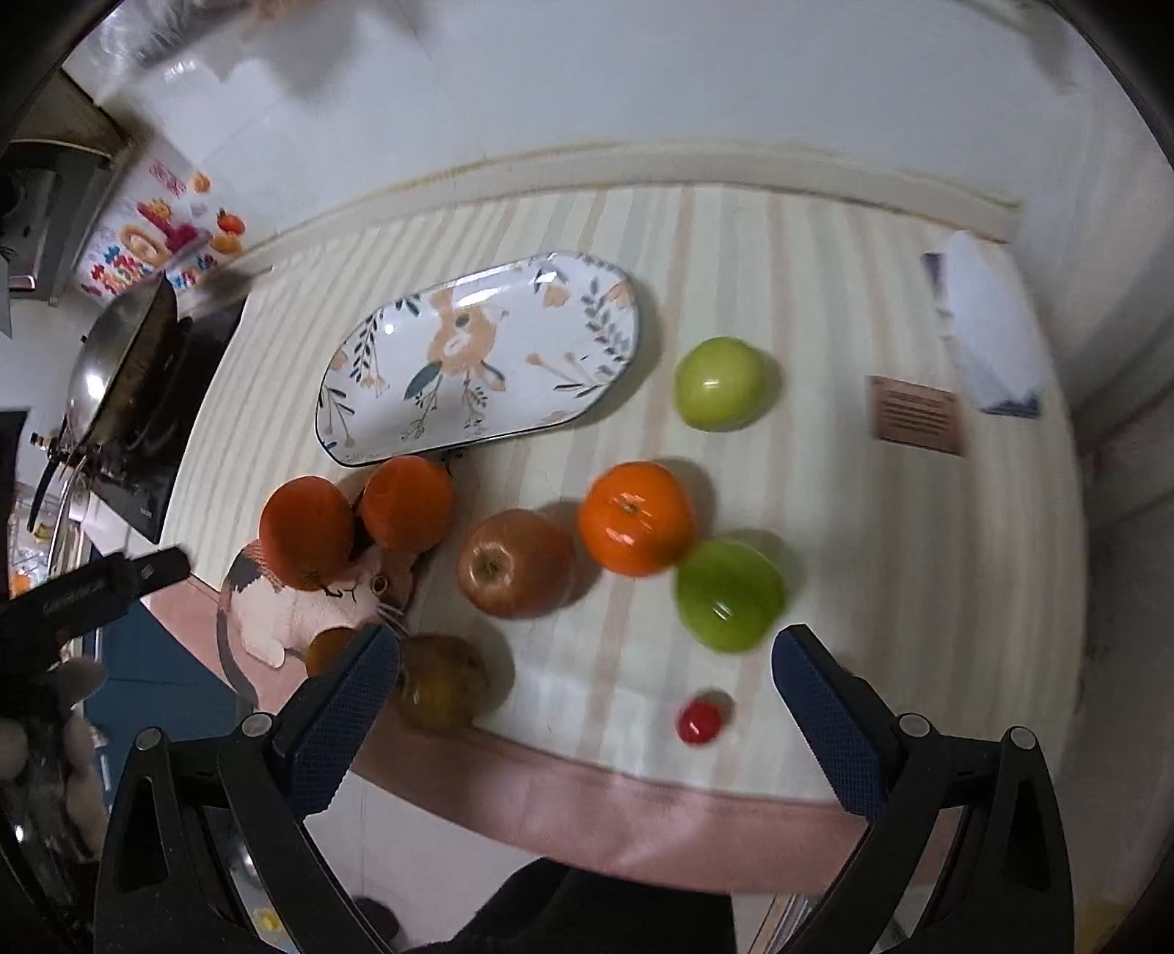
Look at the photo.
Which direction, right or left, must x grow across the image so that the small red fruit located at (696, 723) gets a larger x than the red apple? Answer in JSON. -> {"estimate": "right"}
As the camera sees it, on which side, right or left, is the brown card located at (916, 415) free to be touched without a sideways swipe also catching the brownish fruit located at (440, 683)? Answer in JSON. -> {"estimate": "right"}
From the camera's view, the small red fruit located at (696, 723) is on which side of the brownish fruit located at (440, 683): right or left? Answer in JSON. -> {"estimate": "right"}
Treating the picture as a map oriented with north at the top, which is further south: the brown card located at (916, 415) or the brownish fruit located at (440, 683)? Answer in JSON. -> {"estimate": "the brownish fruit"}
